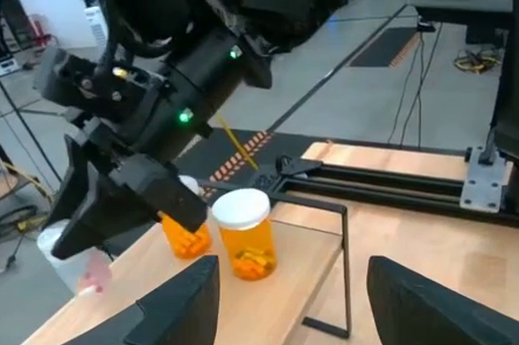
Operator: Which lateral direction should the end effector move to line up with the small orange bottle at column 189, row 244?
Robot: Left
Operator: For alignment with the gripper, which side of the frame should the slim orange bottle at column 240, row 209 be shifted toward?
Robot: Right
